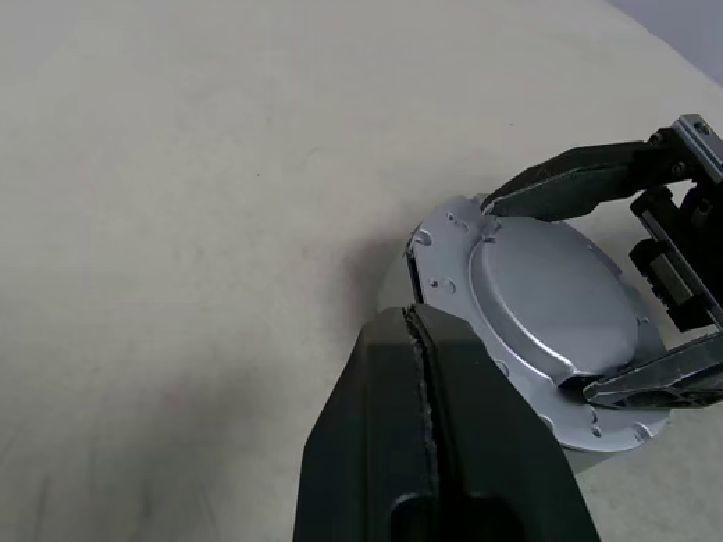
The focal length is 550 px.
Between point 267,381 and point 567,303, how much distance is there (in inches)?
3.65

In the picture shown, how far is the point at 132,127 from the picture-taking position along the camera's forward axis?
21.4 centimetres

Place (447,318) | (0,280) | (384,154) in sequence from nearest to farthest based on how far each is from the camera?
(447,318) → (0,280) → (384,154)

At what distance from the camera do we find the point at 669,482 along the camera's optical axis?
19.8 cm

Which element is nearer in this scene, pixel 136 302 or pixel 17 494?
pixel 17 494

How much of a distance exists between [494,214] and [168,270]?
107mm

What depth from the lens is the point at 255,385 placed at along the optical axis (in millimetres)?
162

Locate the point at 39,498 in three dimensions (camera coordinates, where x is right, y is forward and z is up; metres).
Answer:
(-0.073, 0.122, -0.052)

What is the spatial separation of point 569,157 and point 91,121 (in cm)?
17.5

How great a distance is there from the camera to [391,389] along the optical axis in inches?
2.65

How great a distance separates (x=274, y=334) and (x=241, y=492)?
52 millimetres

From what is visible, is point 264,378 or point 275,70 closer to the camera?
point 264,378

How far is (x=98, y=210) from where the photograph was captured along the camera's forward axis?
181 millimetres

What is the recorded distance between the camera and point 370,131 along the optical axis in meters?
0.275

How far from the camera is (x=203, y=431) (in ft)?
0.479

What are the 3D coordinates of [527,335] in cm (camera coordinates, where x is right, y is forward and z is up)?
(4.5, 15.0, -1.8)

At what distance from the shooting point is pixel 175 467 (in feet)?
0.448

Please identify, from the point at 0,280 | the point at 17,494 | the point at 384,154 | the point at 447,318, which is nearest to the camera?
the point at 447,318

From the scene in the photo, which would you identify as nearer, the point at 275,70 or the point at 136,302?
the point at 136,302

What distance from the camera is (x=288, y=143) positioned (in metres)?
0.245

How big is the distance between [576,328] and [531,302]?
0.58 inches

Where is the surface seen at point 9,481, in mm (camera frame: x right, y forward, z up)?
(-80, 122, -48)

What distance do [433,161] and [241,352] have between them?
15.4cm
